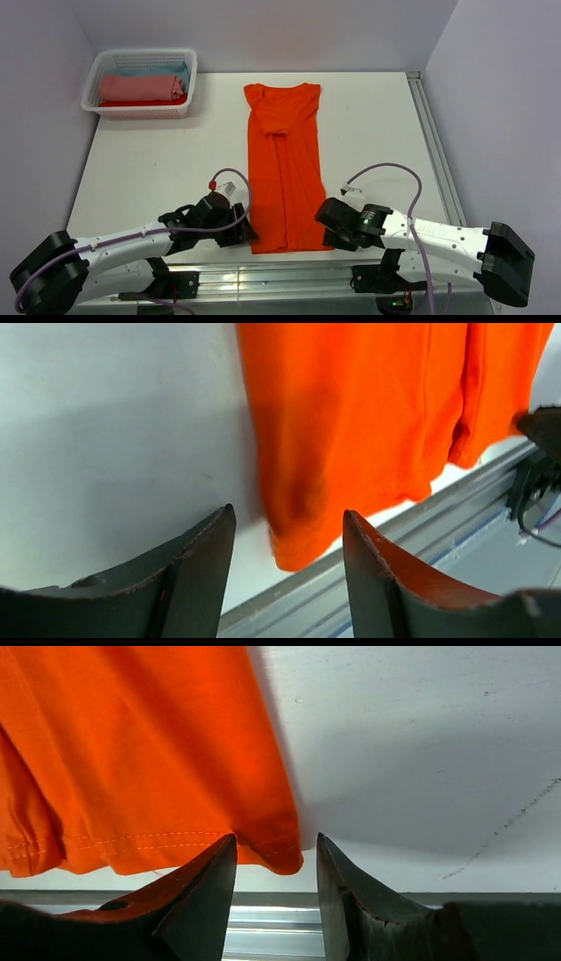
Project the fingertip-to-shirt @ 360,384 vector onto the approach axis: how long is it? Something like 52 mm.
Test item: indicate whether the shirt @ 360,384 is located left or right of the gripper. Right, no doubt.
